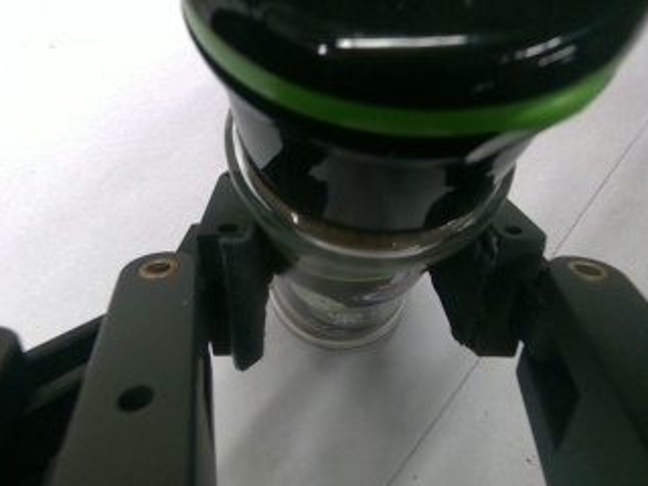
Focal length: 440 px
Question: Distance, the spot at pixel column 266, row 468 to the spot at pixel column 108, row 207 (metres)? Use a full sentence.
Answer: The spot at pixel column 266, row 468 and the spot at pixel column 108, row 207 sit about 0.095m from each other.

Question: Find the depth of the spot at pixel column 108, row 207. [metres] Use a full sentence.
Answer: From the viewpoint of this photo, the spot at pixel column 108, row 207 is 0.144m away.

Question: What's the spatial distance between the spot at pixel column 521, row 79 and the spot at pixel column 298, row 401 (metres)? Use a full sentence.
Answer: The segment joining the spot at pixel column 521, row 79 and the spot at pixel column 298, row 401 has a length of 0.110m.

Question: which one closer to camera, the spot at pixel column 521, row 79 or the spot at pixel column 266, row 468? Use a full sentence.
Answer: Between the spot at pixel column 521, row 79 and the spot at pixel column 266, row 468, the one that comes first in depth is the spot at pixel column 521, row 79.

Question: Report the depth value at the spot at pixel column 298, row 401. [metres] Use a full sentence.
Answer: The distance between the camera and the spot at pixel column 298, row 401 comes out to 0.122m.

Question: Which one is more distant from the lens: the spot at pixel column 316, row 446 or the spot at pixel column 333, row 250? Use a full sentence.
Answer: Of the spot at pixel column 316, row 446 and the spot at pixel column 333, row 250, the more distant from the viewpoint is the spot at pixel column 316, row 446.

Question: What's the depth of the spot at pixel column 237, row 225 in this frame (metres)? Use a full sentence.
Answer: The estimated depth of the spot at pixel column 237, row 225 from the camera is 0.067m.

